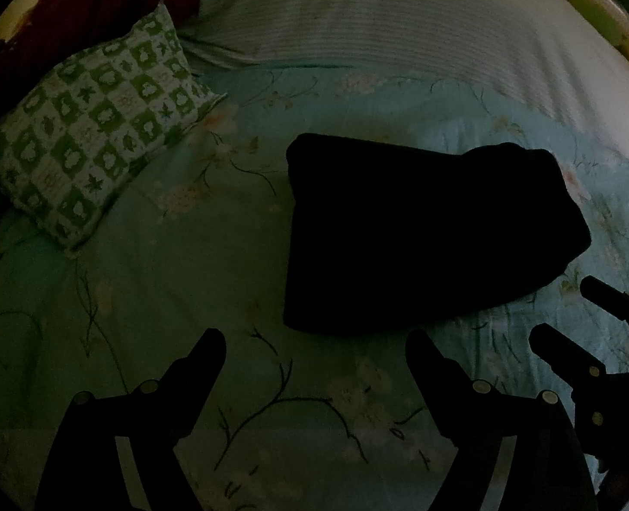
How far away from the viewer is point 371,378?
0.155 meters

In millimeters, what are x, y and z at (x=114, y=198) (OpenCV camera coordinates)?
(-241, -70, 250)

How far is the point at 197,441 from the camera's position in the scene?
131mm

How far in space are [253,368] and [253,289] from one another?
0.192ft

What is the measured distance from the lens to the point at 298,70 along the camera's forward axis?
375mm

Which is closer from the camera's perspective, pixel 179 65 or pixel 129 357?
pixel 129 357

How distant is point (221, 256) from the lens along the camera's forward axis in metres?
0.210

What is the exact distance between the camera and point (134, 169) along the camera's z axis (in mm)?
266

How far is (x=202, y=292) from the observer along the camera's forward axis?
0.192 m

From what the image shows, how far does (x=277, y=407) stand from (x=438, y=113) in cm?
37.6

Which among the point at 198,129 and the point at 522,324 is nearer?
the point at 522,324

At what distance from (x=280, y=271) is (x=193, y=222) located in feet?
0.331

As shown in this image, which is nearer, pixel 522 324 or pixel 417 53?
pixel 522 324

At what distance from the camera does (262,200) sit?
241 millimetres

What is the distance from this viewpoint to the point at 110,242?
21.5 cm

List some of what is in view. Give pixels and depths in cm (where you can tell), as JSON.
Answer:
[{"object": "black pants", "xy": [420, 238]}, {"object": "green checked pillow", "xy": [91, 143]}, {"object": "flowered bed sheet", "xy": [182, 281], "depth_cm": 19.7}]

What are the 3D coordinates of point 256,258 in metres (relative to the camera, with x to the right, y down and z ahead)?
(-0.046, 0.002, 0.208)

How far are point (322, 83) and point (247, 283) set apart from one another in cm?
33.4
